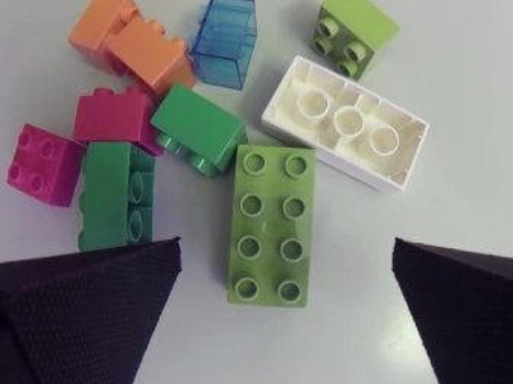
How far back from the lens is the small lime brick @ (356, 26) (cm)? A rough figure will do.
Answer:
Around 14 cm
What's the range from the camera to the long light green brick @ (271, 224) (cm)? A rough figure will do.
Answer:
Around 13 cm
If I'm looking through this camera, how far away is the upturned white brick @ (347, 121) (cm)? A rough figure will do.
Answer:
Around 14 cm
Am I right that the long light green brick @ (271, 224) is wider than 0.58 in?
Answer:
Yes
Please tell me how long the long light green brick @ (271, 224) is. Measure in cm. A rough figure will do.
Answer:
Around 6 cm
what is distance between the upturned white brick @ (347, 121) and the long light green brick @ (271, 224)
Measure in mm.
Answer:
Around 52 mm
